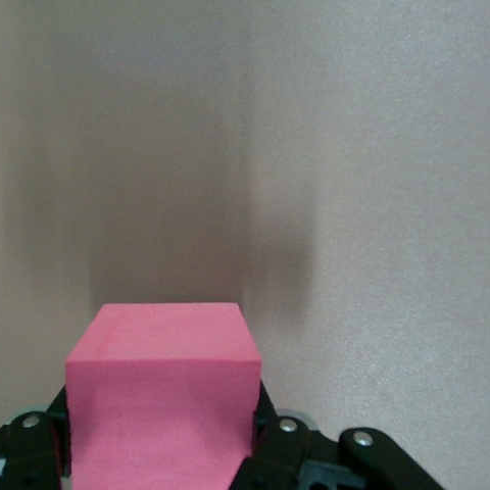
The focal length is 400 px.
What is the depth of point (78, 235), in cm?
19.2
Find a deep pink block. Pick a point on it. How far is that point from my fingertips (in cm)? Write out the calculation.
Where the fingertips would meet: at (168, 398), depth ≈ 16.4 cm
Deep pink block: at (163, 377), depth ≈ 11.6 cm
Forward = object depth − fingertip depth = 11.6 − 16.4 = -4.8 cm
Right of the fingertips ≈ 0.2 cm
Down from the fingertips ≈ -2.5 cm
Straight-line distance = √(forward² + right² + down²) = √((-4.8)² + 0.2² + (-2.5)²) = 5.4 cm
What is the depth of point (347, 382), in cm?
17.2
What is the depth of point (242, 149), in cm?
16.8
